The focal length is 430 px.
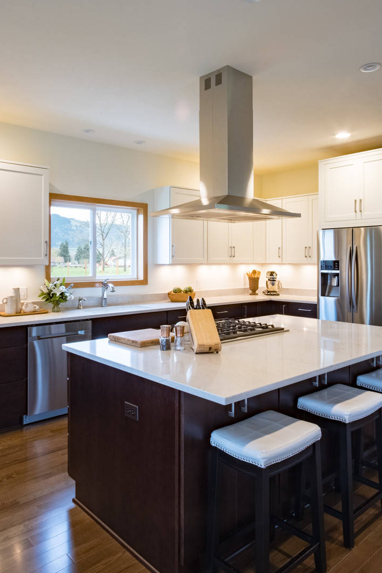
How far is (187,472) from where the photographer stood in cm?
190

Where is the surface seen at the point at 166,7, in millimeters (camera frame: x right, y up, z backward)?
(-127, 1444, -2151)

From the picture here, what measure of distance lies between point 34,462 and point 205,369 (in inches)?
71.2

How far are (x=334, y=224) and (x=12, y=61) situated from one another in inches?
144

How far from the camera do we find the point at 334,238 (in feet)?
15.8

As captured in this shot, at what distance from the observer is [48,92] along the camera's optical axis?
128 inches

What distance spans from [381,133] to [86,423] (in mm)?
3975

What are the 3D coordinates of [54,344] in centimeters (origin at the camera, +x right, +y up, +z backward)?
(-120, -50, -384)

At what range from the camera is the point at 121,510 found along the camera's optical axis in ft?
7.34

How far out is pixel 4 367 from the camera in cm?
359

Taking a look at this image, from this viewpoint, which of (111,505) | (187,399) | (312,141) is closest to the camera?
(187,399)

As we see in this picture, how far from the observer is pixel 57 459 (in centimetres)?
316

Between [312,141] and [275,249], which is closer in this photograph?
[312,141]

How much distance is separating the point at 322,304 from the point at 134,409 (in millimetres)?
3310

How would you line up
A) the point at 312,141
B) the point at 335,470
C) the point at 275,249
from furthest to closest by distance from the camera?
the point at 275,249
the point at 312,141
the point at 335,470

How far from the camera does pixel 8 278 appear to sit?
4.11 metres

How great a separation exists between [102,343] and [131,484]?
798 millimetres

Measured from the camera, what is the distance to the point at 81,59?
2726mm

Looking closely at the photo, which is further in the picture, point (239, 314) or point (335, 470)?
point (239, 314)

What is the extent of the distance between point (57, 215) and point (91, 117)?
1.15 metres

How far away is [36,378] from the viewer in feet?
12.3

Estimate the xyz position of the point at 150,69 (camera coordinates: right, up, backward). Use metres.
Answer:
(-0.28, 1.49, -2.87)

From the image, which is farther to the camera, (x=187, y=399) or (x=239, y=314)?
(x=239, y=314)
